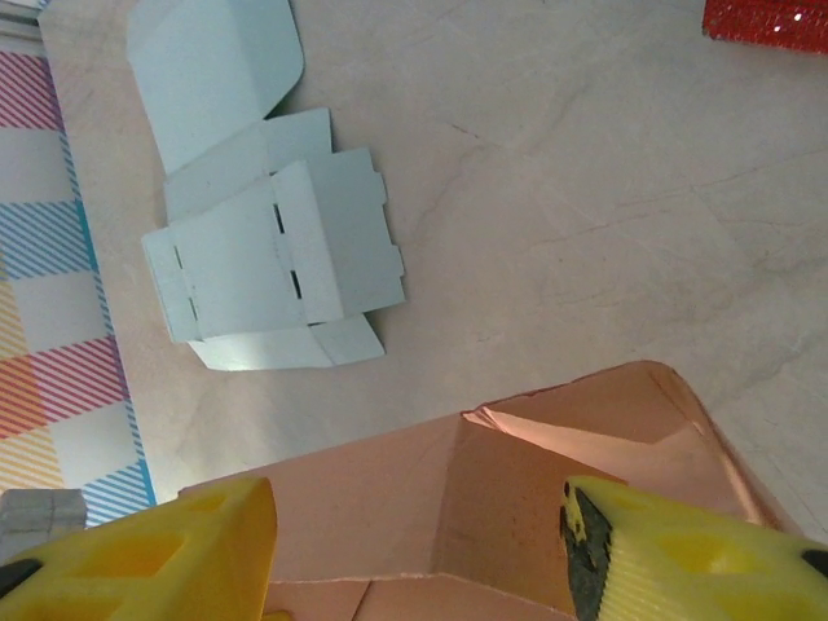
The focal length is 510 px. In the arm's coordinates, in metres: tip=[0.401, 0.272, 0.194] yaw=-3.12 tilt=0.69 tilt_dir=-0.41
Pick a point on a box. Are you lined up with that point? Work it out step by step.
Box: pixel (423, 523)
Spot straight below the gripper: (496, 443)
Offset right in the picture ≈ -0.007 m
Offset up in the picture ≈ -0.013 m
Picture right, in the arm's axes = (cos(yaw), sin(yaw)) = (cos(-3.12), sin(-3.12)) = (-1.000, -0.022)
Picture up, in the arm's axes = (-sin(yaw), cos(yaw)) = (0.022, -1.000)
Move = offset right × picture right + offset up × picture up = -0.007 × (-1.000, -0.022) + (-0.013) × (0.022, -1.000) = (0.007, 0.013) m
Target = tip + move = (0.401, 0.272) + (0.007, 0.013) = (0.408, 0.285) m
Distance to move = √(0.007² + 0.013²) = 0.015 m
Lined up (within 0.02 m)? 0.015 < 0.02, so yes
